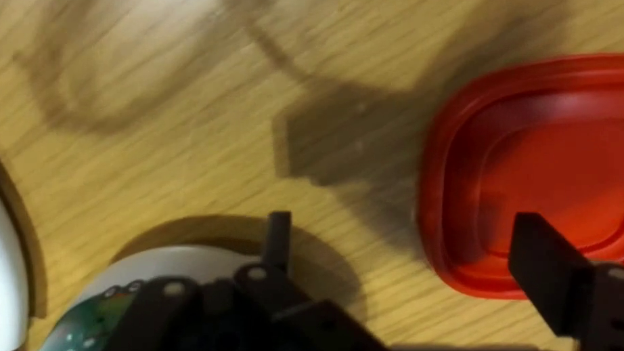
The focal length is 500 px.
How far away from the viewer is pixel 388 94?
0.625 feet

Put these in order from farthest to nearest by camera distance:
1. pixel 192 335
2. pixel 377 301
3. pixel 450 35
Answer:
pixel 377 301, pixel 450 35, pixel 192 335

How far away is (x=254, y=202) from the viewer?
0.705ft

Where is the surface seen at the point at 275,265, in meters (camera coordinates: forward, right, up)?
(0.125, -0.009, -0.023)

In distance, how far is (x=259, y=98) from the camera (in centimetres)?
19.1

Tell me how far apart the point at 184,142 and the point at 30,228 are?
8.5cm

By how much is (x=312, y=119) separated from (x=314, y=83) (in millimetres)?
15

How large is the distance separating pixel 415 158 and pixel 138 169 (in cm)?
11.5

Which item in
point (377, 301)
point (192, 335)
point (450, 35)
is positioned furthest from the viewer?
point (377, 301)

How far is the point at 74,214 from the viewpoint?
217 millimetres

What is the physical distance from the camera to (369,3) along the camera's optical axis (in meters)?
0.17

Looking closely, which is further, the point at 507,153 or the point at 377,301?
the point at 377,301

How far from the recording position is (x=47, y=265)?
0.23 metres

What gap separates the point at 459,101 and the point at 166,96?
11.2 centimetres

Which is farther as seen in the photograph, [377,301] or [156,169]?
[377,301]

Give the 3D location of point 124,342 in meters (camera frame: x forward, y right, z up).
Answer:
(0.094, -0.036, -0.032)

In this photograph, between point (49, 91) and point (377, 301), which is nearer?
point (49, 91)

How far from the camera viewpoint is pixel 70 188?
21.0 cm

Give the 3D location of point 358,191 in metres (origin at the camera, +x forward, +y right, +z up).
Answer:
(0.213, 0.020, -0.007)

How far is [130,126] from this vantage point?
0.20 metres

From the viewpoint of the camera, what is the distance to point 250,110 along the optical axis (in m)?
0.19

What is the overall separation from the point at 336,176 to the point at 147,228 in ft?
0.29

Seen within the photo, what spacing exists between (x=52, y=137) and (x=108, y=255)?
6.1 cm
